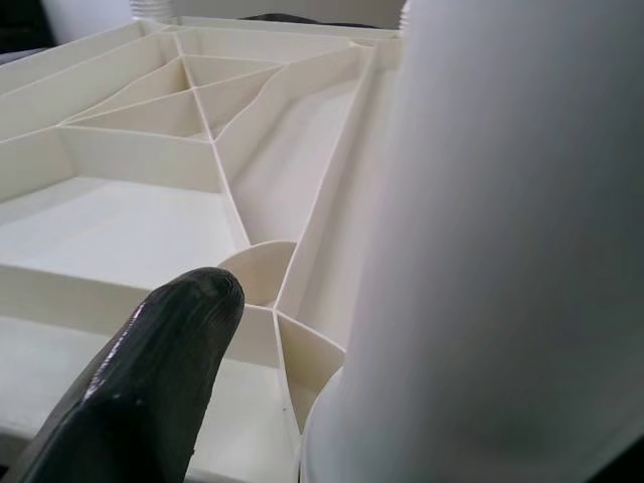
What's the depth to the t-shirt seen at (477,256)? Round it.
No t-shirt visible
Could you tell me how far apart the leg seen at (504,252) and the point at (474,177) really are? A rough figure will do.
Roughly 12 mm
